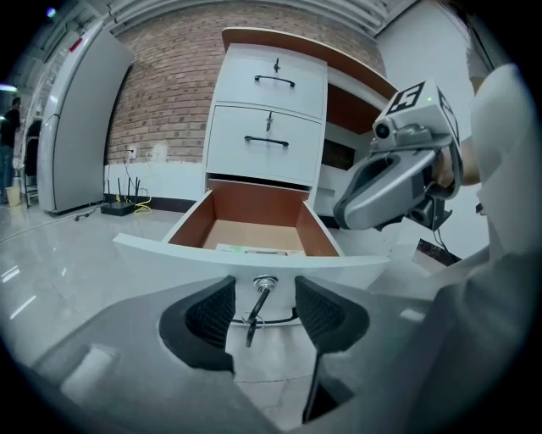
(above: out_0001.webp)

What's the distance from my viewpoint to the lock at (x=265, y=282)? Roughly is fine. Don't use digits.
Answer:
four inches
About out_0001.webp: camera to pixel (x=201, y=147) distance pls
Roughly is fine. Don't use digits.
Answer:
thirty inches
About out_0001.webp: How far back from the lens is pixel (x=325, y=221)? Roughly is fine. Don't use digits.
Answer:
thirty-seven inches
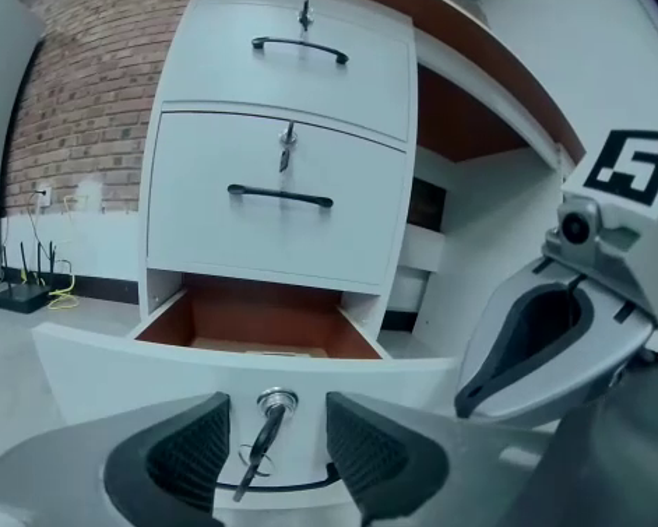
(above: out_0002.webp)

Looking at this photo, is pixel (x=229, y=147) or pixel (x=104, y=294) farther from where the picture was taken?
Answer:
pixel (x=104, y=294)
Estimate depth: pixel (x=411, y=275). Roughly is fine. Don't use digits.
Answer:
thirty-five inches
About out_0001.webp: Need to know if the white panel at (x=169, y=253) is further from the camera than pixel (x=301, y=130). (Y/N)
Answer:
N
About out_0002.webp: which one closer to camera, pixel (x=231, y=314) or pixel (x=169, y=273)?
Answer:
pixel (x=169, y=273)
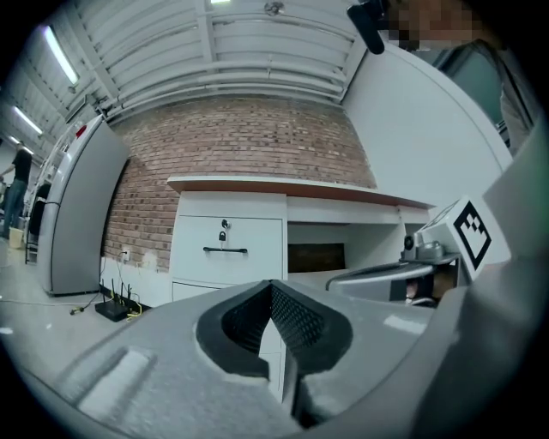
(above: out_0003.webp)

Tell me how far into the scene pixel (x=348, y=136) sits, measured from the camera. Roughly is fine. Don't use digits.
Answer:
fifty-one inches
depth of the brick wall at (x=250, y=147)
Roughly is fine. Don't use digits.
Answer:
forty-three inches
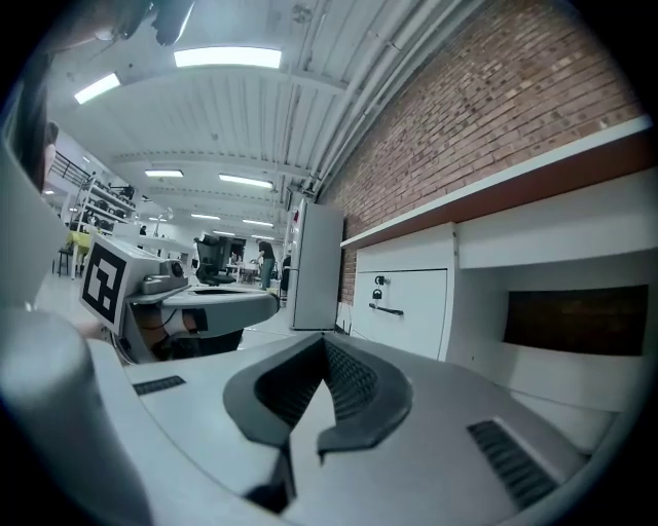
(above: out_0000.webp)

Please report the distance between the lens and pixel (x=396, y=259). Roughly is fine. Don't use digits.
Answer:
fourteen inches
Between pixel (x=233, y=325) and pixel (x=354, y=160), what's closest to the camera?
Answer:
pixel (x=233, y=325)
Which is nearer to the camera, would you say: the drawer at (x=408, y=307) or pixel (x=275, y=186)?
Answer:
the drawer at (x=408, y=307)
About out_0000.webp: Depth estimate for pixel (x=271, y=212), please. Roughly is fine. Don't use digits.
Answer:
one hundred seventy-two inches
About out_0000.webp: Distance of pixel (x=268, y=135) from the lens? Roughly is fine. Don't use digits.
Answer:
eighty-seven inches
